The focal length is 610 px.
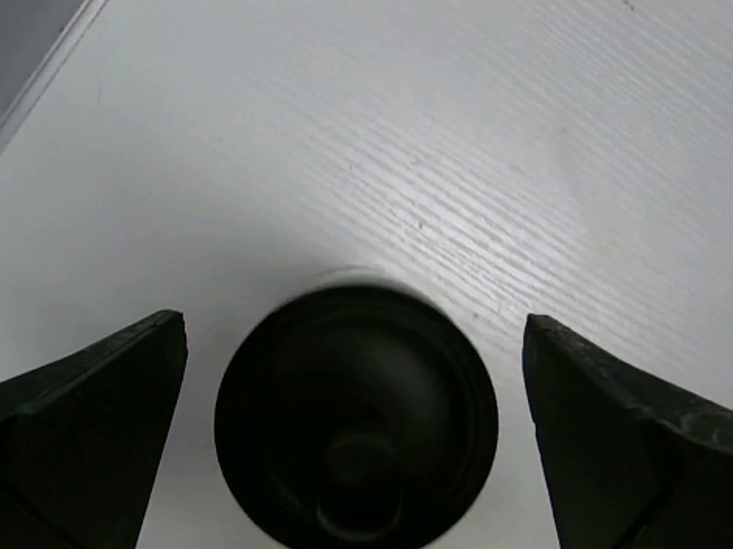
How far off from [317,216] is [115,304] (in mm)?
86

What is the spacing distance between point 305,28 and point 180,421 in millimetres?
162

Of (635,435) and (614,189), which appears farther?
(614,189)

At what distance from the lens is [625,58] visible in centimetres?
24.0

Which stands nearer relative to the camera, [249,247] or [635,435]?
[635,435]

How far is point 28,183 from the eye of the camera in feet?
0.78

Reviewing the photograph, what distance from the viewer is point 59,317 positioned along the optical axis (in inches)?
9.42

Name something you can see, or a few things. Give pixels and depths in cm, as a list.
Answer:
- shaker (354, 438): 12.8 cm

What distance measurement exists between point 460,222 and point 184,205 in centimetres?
10.9

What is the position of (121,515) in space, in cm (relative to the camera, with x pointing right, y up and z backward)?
(-4.6, -4.5, -11.6)

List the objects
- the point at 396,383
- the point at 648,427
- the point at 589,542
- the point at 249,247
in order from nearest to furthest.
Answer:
1. the point at 648,427
2. the point at 589,542
3. the point at 396,383
4. the point at 249,247

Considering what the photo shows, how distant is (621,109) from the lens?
240 millimetres

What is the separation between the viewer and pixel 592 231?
24.1 centimetres

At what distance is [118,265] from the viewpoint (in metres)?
0.24

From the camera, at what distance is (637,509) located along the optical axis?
3.30 inches

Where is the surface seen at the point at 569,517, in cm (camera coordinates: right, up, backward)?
(3.8, -4.5, -11.4)

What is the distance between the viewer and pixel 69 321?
0.785ft

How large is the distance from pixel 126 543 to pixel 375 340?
0.07 metres
